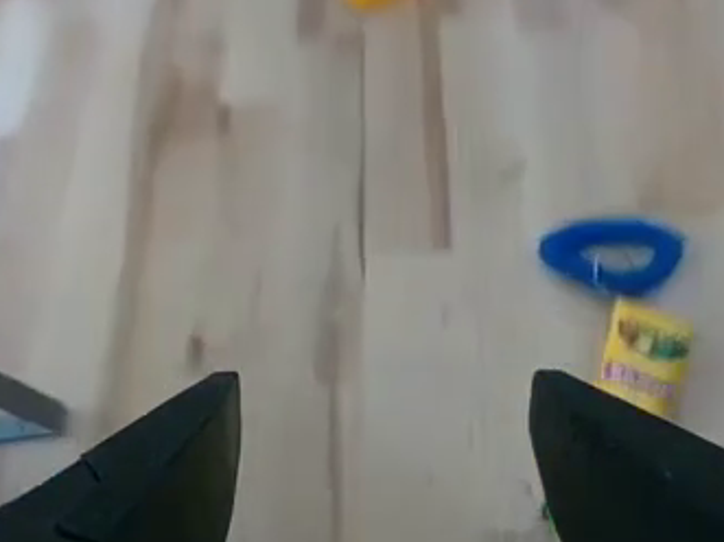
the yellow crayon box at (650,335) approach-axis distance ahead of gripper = 16.1 centimeters
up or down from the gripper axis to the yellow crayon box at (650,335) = down
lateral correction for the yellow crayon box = right
